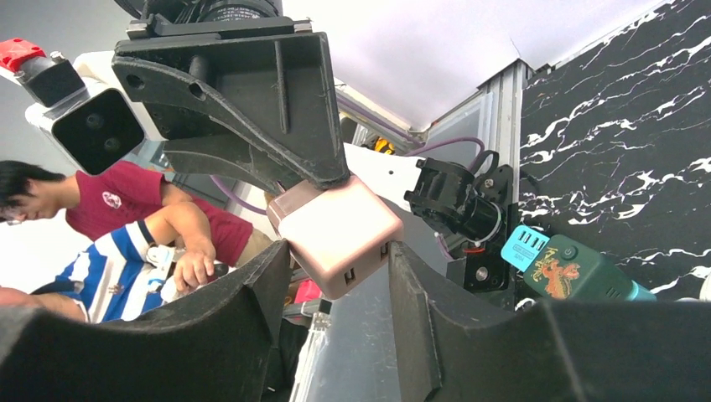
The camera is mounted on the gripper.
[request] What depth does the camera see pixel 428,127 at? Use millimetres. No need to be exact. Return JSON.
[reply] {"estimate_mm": 843}
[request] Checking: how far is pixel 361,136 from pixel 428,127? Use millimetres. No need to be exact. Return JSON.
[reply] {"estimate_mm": 290}
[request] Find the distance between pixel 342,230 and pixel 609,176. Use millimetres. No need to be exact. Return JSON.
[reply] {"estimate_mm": 406}
